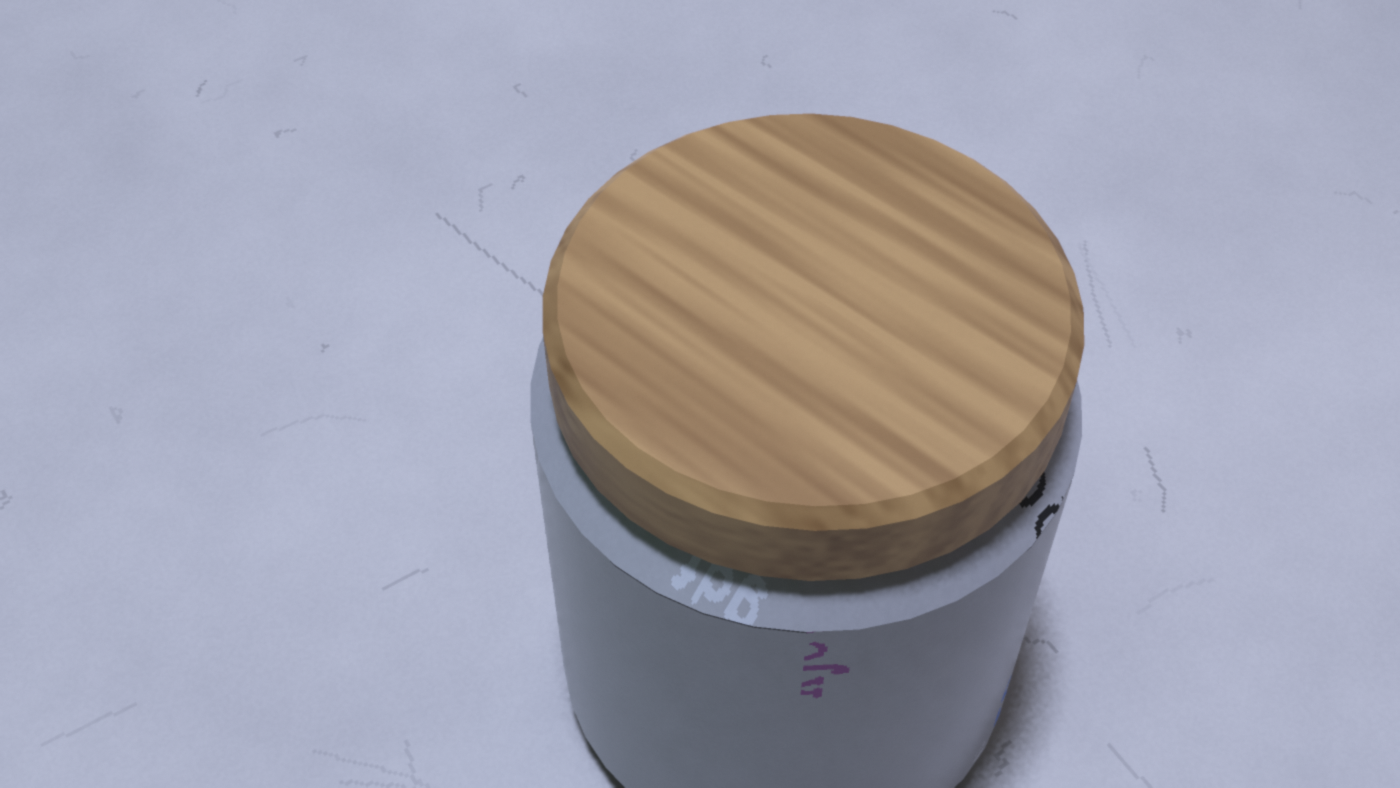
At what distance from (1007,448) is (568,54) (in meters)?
0.209

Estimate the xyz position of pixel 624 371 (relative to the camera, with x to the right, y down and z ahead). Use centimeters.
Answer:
(-0.9, -0.3, 20.3)

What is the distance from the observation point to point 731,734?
9.03 inches

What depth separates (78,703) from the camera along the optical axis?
0.281m

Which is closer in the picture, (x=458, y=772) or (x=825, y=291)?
(x=825, y=291)

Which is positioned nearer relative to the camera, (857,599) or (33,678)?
(857,599)

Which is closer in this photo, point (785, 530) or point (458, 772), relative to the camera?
point (785, 530)

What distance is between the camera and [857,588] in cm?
20.4

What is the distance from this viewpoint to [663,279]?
212 millimetres

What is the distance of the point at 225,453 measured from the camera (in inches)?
12.26

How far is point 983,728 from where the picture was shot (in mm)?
257

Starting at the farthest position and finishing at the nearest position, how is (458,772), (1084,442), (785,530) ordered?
(1084,442) → (458,772) → (785,530)

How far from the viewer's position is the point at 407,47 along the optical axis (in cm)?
37.8

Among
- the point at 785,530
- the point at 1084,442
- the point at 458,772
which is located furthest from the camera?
the point at 1084,442

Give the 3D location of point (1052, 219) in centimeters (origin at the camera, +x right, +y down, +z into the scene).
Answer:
(7.2, -3.6, 34.7)

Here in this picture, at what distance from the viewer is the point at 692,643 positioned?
21.3 cm

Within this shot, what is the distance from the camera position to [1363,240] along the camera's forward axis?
343mm

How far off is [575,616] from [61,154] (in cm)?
18.8

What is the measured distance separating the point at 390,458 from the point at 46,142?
0.381ft

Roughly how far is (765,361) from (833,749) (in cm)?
6.0

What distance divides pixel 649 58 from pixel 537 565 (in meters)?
0.132

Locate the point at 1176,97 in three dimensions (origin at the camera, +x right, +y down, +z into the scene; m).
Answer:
(0.104, -0.065, 0.369)

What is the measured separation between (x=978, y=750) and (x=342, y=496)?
0.399 ft
